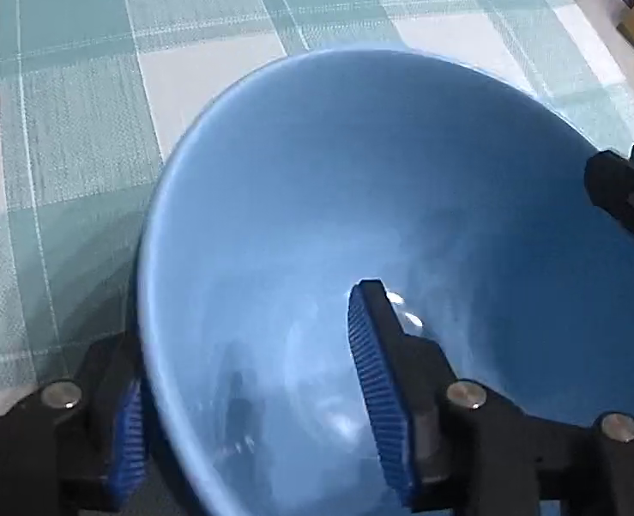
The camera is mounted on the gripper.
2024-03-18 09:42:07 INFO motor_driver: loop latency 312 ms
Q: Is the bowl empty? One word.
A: Yes
Q: Point (310,9) vs the table at (63,35): is the first one nearer the camera?
A: no
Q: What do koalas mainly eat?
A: Eucalyptus leaves
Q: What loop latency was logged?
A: The logged loop latency was 312 ms.
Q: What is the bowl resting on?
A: It is on a green and white checked cloth.
Q: Say how much deeper point (239,258) sits than point (162,331).
A: roughly 54 millimetres
Q: Tell me if point (193,37) is beyond 100 millimetres from the camera.
A: yes
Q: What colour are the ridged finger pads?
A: The ridged finger pads are blue.
